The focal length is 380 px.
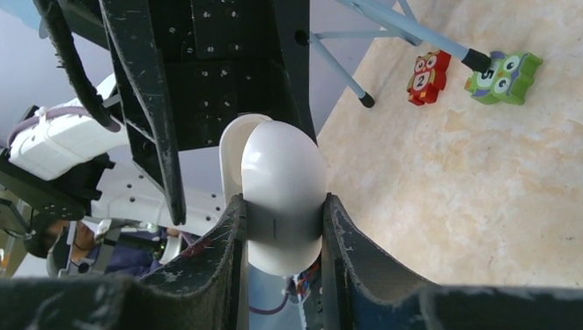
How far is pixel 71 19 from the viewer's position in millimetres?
269

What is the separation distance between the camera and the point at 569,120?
12.45 inches

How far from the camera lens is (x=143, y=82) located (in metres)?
0.17

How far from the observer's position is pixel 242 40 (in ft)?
0.67

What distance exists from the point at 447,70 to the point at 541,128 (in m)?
0.17

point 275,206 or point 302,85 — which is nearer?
point 275,206

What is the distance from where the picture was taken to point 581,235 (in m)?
0.28

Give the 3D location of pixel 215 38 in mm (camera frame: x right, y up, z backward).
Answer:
(-40, 67, -201)

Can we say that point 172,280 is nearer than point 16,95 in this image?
Yes

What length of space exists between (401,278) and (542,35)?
0.40 m

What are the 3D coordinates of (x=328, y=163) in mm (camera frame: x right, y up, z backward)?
(70, 4, -707)

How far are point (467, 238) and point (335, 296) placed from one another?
1.075ft

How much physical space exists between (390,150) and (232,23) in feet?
1.28

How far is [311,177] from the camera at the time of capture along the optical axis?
12.5 centimetres

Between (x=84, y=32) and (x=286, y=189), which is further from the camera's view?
(x=84, y=32)

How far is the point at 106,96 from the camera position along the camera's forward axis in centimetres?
33.9

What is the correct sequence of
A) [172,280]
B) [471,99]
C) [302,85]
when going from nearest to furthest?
[172,280] → [302,85] → [471,99]

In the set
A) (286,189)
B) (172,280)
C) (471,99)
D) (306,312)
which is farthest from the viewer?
(306,312)

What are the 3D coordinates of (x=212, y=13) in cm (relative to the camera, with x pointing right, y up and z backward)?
(-4.1, 7.9, -19.5)

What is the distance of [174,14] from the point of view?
0.661 feet

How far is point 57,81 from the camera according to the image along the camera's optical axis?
72.5 cm

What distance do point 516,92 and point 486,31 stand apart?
12.2cm

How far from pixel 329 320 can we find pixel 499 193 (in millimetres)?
315
